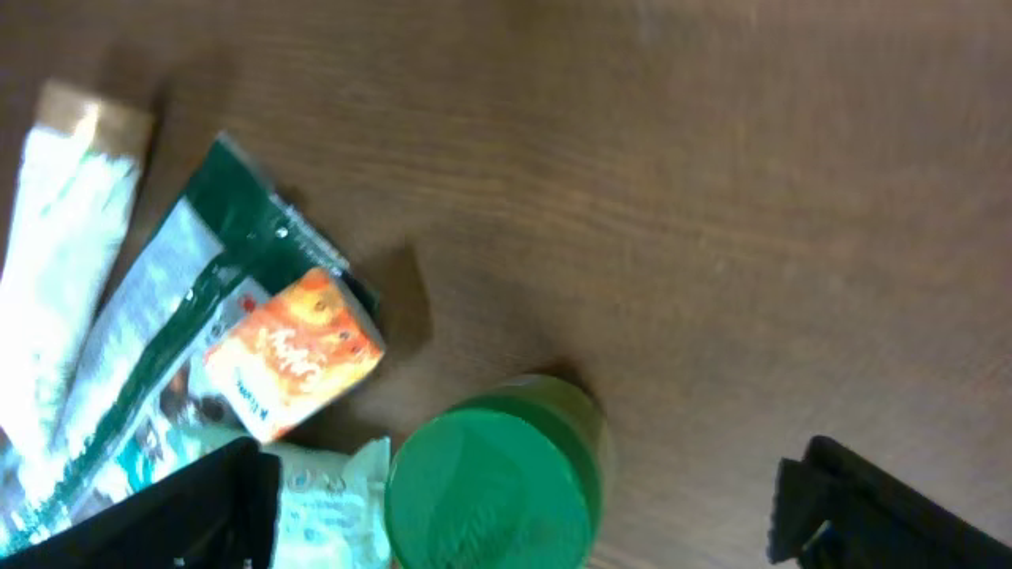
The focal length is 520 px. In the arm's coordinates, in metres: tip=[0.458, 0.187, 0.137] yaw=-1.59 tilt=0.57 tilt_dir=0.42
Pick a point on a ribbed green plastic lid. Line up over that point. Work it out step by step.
Ribbed green plastic lid: pixel (494, 484)
Where the gripper would land: (562, 410)
Error right in the image ≈ -0.018 m
Error up in the image ≈ -0.020 m
Image right, in the arm's axes = (cos(yaw), sin(yaw)) = (cos(-1.59), sin(-1.59)) = (-0.019, -1.000)
Image up, in the arm's axes = (-sin(yaw), cos(yaw)) = (1.000, -0.019)
Move = error right · image right + error up · image up = -0.018 · (-0.019, -1.000) + (-0.020) · (1.000, -0.019) = (-0.020, 0.018) m
Goal = tip + move = (0.458, 0.187) + (-0.020, 0.018) = (0.438, 0.205) m
Distance to move = √((-0.020)² + 0.018²) = 0.027 m
Lined up to begin with (within 0.02 m)? 0.027 ≥ 0.02, so no
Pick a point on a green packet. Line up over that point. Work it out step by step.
Green packet: pixel (233, 245)
Where the gripper would land: (562, 410)
Error right in the image ≈ -0.189 m
Error up in the image ≈ 0.069 m
Image right, in the arm's axes = (cos(yaw), sin(yaw)) = (cos(-1.59), sin(-1.59)) = (-0.019, -1.000)
Image up, in the arm's axes = (-sin(yaw), cos(yaw)) = (1.000, -0.019)
Move = error right · image right + error up · image up = -0.189 · (-0.019, -1.000) + 0.069 · (1.000, -0.019) = (0.073, 0.188) m
Goal = tip + move = (0.458, 0.187) + (0.073, 0.188) = (0.531, 0.375) m
Distance to move = √(0.073² + 0.188²) = 0.202 m
Lined up to begin with (within 0.02 m)? 0.202 ≥ 0.02, so no
